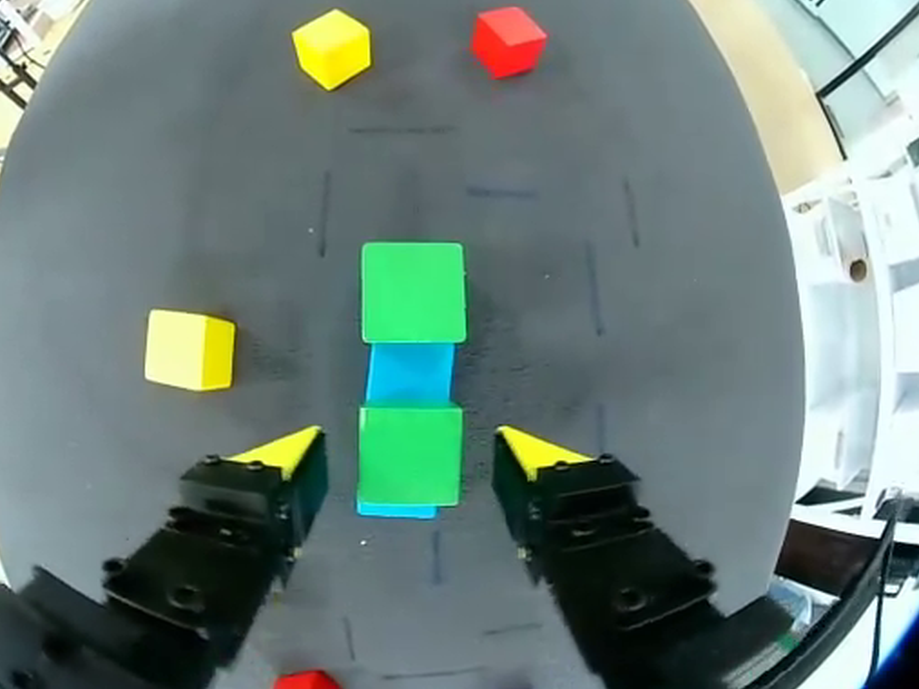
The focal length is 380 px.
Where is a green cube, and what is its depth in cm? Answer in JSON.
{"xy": [414, 280], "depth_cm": 11.2}
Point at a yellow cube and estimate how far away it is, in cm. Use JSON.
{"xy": [332, 44], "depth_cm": 16.0}
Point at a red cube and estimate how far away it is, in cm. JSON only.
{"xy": [510, 40], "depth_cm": 16.9}
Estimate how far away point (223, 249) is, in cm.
16.8
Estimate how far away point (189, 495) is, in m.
0.068
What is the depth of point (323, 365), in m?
0.162
